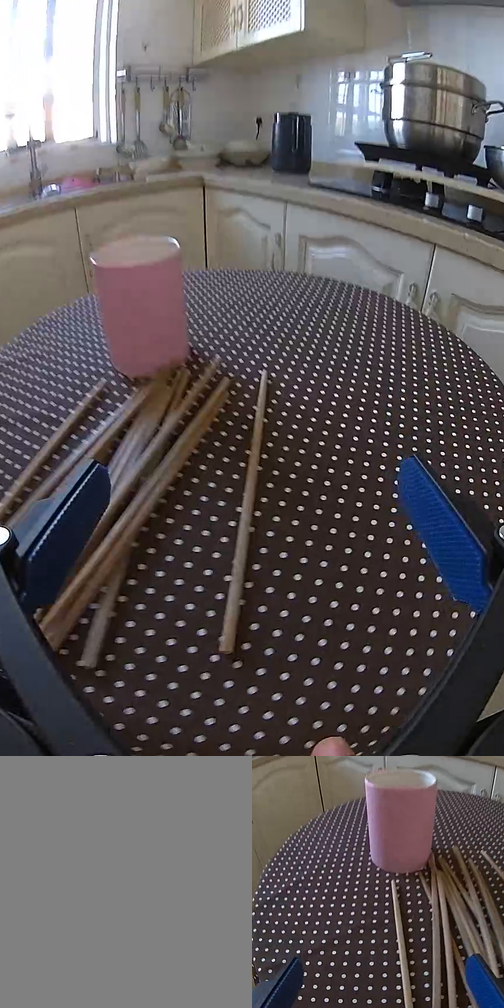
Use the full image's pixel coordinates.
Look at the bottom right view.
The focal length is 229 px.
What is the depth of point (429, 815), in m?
0.25
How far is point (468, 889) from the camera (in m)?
0.25
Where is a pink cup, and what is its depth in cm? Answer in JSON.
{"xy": [400, 820], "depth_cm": 24.3}
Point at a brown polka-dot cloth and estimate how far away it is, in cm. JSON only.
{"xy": [326, 908], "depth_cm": 24.4}
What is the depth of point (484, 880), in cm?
27.0
